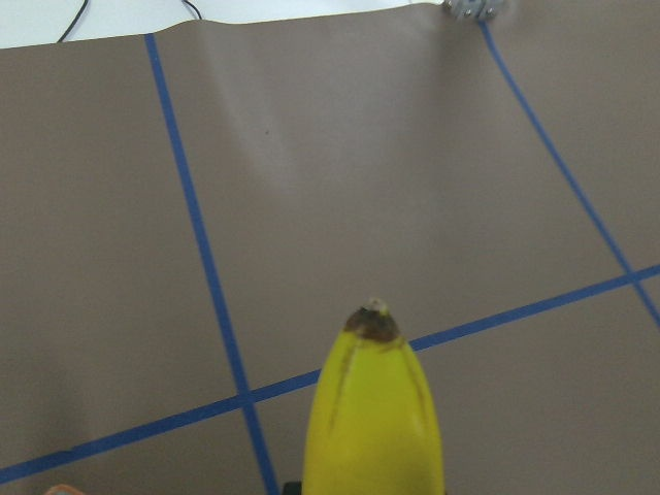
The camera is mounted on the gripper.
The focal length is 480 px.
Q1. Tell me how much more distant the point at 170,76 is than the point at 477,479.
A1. 4.5 inches behind.

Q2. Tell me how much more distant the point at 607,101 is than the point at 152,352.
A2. 7.1 inches behind.

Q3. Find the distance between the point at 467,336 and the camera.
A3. Estimated at 16.8 inches.

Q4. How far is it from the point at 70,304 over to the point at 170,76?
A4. approx 9.9 inches

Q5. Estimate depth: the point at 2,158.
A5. Around 17.2 inches.

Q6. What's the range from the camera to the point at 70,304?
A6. It's 15.5 inches away.

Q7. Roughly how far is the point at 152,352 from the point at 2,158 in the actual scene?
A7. My estimate is 9.2 inches.

